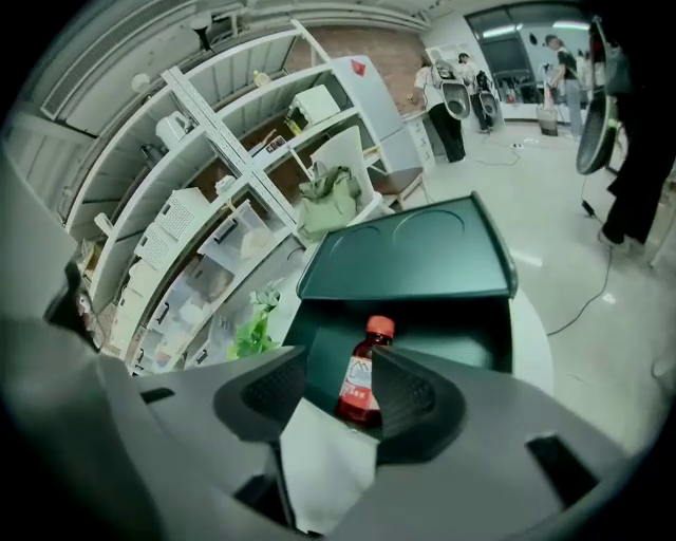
From the camera's point of view, which is nearer: point <373, 134> or point <404, 132>? Answer in a sentence.
Answer:
Looking at point <373, 134> and point <404, 132>, what sits nearer the lens is point <373, 134>.
Does point <312, 314> appear closer to the camera than point <236, 308> in this picture? True or false?
Answer:
true
Which is further off, point <420, 261> or point <261, 209>? Answer in a sentence.
Answer:
Ranking point <420, 261> and point <261, 209> by depth, the farther comes out as point <261, 209>.
Quick one: depth of point <479, 285>? Answer in a sentence.
Answer:
Measured from the camera, point <479, 285> is 10.6 cm away.
